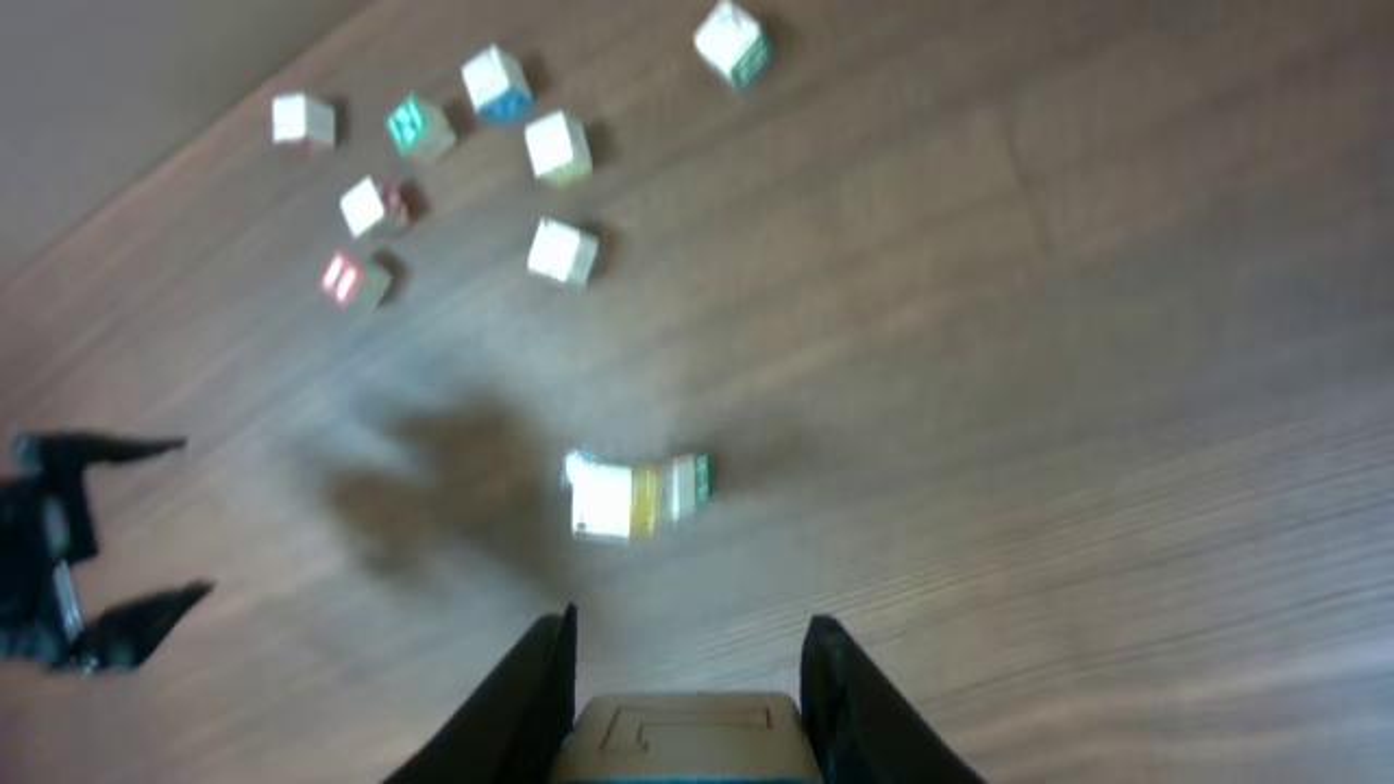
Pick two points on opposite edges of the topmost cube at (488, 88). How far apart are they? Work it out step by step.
True size ~ 3.9 cm
Edges: (469, 96), (523, 74)
Apparent size = sqrt((523 - 469)**2 + (96 - 74)**2) = 58 px
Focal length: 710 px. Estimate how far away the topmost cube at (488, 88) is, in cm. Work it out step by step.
Distance = focal length * true size / apparent size = 710 * 3.9 / 58 = 47.7 cm
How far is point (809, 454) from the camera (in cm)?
42.7
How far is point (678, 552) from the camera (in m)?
0.454
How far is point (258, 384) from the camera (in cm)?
56.6
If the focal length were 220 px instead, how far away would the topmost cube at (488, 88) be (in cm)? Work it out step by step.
Distance = focal length * true size / apparent size = 220 * 3.9 / 58 = 14.8 cm
